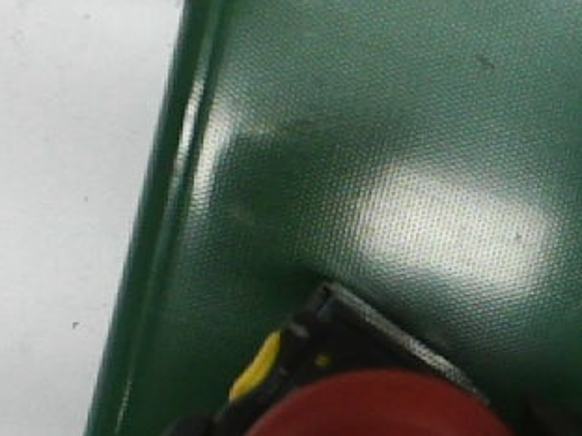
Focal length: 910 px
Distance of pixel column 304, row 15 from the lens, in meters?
0.184 m
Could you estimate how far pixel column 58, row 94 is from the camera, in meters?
0.255 m
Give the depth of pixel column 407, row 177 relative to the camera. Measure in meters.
0.185 m
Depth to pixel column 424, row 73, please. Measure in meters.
0.183 m
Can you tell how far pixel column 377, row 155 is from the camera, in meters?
0.185 m
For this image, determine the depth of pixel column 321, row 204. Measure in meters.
0.186 m
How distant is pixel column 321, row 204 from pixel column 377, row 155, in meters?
0.015 m
